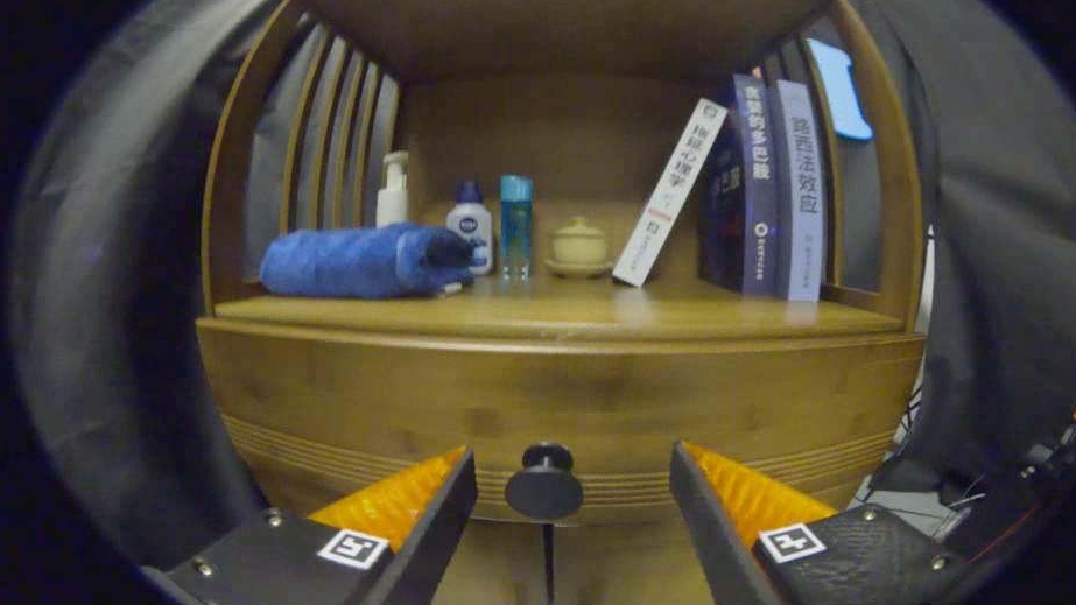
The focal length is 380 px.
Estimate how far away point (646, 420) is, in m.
0.202
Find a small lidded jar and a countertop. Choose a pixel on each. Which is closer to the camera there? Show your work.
Small lidded jar: at (578, 246), depth ≈ 43.3 cm
Countertop: at (568, 315), depth ≈ 23.3 cm
Comparison: 23.3 < 43.3
Answer: countertop
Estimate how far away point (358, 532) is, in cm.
7.4
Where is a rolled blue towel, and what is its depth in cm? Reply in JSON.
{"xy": [361, 261], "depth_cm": 24.5}
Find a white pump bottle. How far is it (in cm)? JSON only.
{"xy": [391, 190], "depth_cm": 42.0}
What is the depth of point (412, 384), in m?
0.195
